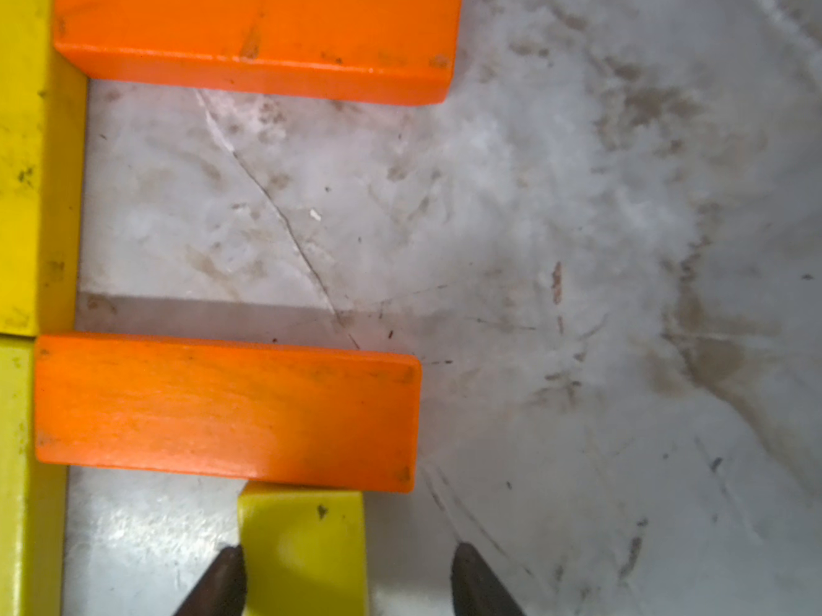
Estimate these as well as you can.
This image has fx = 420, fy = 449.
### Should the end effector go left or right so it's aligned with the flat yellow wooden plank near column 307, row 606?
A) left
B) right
A) left

